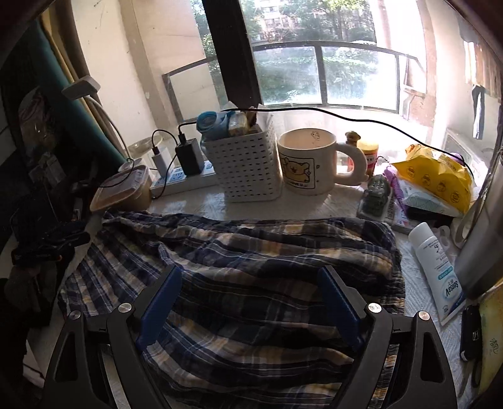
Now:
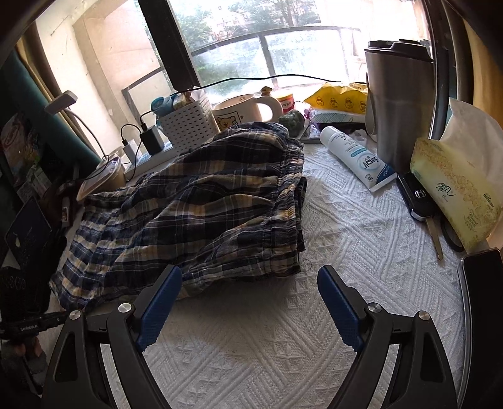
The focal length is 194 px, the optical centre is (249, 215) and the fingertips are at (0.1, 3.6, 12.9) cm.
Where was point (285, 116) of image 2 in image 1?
[375, 189]
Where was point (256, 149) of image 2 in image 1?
[365, 280]
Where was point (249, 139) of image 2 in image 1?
[363, 269]
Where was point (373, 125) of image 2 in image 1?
[464, 233]
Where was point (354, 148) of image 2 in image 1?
[443, 267]
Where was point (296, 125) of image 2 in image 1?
[384, 202]
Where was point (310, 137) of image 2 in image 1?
[395, 222]
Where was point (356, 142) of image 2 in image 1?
[445, 255]
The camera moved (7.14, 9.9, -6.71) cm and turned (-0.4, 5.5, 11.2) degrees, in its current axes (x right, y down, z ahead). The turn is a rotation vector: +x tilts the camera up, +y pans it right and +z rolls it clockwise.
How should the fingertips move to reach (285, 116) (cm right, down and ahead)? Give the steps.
In image 1: (375, 189)
Lens distortion: too large to triangulate
Estimated depth ≈ 27.9 cm
Right of the camera ≈ 5.7 cm
Down from the camera ≈ -15.8 cm
Offset = (right, down, depth) - fingertips = (5.7, -15.8, 27.9) - (0.1, 3.6, 12.9) = (5.6, -19.4, 15.0) cm
Between the fingers? no
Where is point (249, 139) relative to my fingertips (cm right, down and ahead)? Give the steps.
In image 1: (363, 269)
Lens distortion: noticeable, but triangulation still works here
Without the rotation = (363, 269) rotated by (0.4, -5.5, -11.2) degrees = (347, 245)
Shift in y = 245 - 139 = 106 px
Pixels from centre = 245 - 215 = 30 px
Depth = (focal length · move down - pixels from centre · move ahead) / shift = (194 · 9.9 - 30 · (-6.71)) / 106 = (1920.6 - (-201.3)) / 106 = 2121.9 / 106 = 20.0 cm
Right of the camera ≈ 0.0 cm
Down from the camera ≈ -8.2 cm
Offset = (right, down, depth) - fingertips = (0.0, -8.2, 20.0) - (0.1, 3.6, 12.9) = (-0.1, -11.8, 7.1) cm
Between the fingers? no
